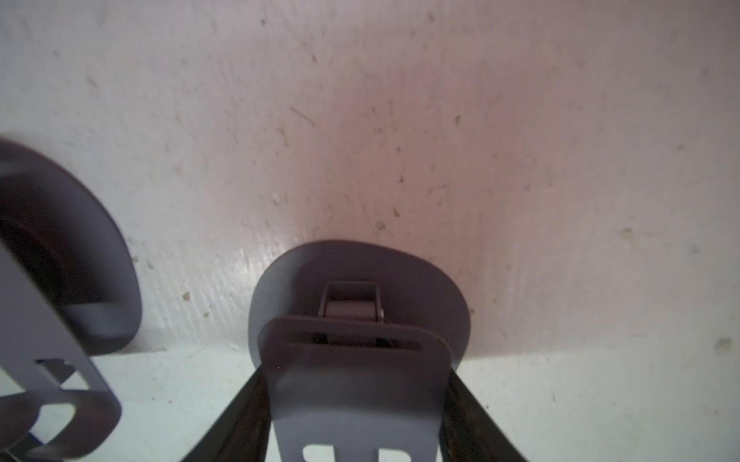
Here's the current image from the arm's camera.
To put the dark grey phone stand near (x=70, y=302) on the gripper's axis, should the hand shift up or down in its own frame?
up

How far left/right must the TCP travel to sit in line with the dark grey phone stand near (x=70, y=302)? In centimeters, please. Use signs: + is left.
11.0

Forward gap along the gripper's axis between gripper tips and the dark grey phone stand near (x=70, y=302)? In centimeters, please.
1.4

